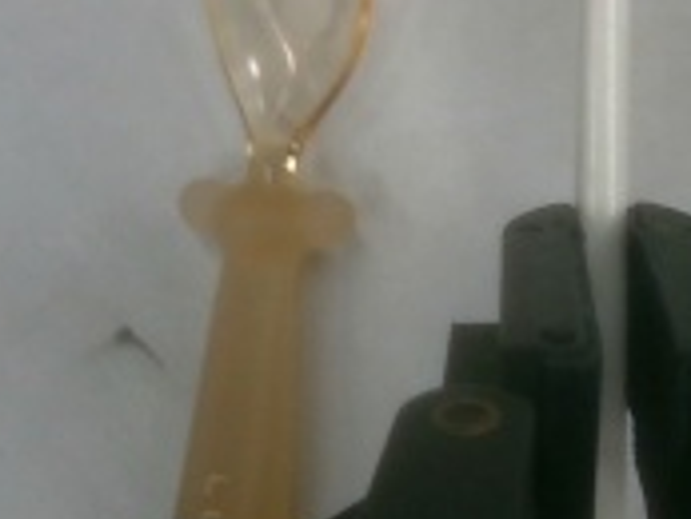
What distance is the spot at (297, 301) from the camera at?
5 inches
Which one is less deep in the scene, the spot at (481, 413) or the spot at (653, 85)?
The spot at (481, 413)
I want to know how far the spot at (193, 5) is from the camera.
6 inches
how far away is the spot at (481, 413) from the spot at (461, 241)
3 inches
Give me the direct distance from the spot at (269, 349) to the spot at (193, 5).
2 inches
